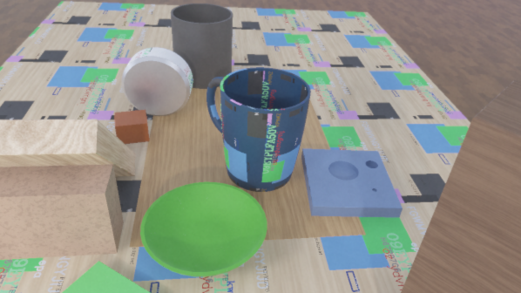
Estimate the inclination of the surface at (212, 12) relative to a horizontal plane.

~90 deg.

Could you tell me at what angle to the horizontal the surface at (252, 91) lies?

~88 deg.

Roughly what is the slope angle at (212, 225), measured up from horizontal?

~0 deg.

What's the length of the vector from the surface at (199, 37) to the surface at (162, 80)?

~96 millimetres.

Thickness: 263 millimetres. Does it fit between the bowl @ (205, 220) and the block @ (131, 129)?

No.

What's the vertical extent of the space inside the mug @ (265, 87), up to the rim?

~99 millimetres.

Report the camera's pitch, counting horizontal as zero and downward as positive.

~36 deg.

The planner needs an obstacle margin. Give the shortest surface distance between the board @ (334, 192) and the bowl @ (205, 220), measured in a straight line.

~56 millimetres.

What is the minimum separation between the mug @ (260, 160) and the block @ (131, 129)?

~72 millimetres.

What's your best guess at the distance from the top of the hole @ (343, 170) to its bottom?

~6 millimetres.

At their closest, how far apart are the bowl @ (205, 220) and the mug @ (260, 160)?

~25 millimetres.

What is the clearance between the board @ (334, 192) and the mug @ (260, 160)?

~12 millimetres.

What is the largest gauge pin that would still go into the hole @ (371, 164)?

~14 millimetres.

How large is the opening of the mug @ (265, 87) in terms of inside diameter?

~85 millimetres.

